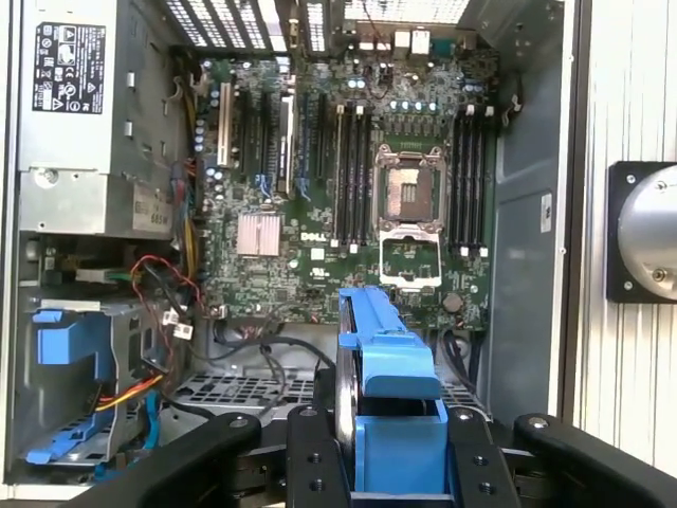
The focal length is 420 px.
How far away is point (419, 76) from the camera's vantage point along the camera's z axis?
44.0 centimetres

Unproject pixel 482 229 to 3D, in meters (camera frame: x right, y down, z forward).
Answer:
(0.152, -0.029, 0.441)

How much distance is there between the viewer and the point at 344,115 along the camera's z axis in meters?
0.435

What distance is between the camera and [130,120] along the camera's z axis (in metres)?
0.322

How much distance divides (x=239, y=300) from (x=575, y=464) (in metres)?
0.390

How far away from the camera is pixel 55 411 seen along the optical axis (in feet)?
1.146

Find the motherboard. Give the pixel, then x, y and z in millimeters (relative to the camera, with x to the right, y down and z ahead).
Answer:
[349, 202], at (10, -57, 441)

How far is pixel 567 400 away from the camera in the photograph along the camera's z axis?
0.297m

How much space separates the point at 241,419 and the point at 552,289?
0.927ft

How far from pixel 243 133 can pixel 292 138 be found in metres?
0.087

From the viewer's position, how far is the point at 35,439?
1.067 ft

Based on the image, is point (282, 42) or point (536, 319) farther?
point (282, 42)

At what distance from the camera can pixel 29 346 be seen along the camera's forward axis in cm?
31.6

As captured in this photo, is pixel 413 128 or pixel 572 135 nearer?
pixel 572 135

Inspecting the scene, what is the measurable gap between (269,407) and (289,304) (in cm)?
11.3

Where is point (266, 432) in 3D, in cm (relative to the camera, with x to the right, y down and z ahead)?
(-1.9, 4.4, 10.3)

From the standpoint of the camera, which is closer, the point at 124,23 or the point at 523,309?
the point at 124,23

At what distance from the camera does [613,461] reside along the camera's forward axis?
0.277 ft
